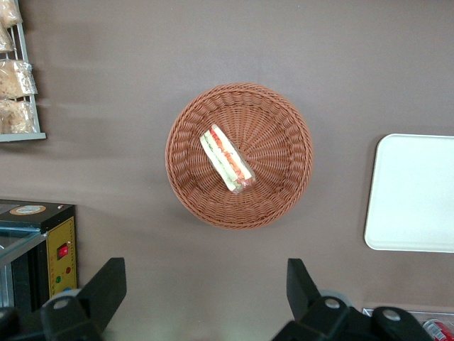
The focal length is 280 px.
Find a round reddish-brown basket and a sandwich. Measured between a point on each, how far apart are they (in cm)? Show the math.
Round reddish-brown basket: at (284, 135), depth ~ 57.5 cm
Sandwich: at (227, 159), depth ~ 49.9 cm
Offset in the image plane ~ 13.2 cm
Depth offset = 57.5 - 49.9 = 7.6 cm
Straight-line distance = sqrt(offset in the image plane**2 + depth offset**2) = sqrt(13.2**2 + 7.6**2) = 15.2 cm
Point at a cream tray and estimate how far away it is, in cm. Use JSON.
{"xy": [414, 192], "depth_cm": 60.9}
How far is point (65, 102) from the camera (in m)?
0.585
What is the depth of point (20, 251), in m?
0.456
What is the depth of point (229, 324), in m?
0.682
